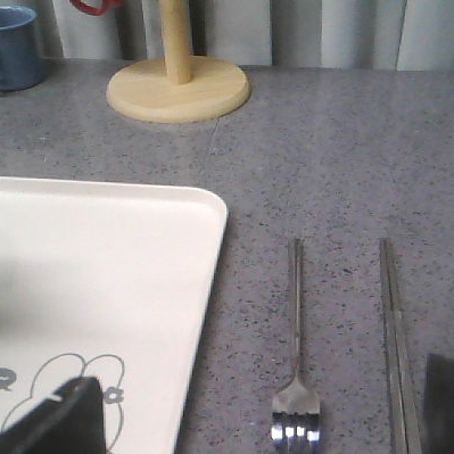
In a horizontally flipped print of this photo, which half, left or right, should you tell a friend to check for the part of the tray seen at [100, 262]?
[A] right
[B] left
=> [A] right
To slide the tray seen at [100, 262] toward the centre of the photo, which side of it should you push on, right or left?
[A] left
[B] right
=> [A] left
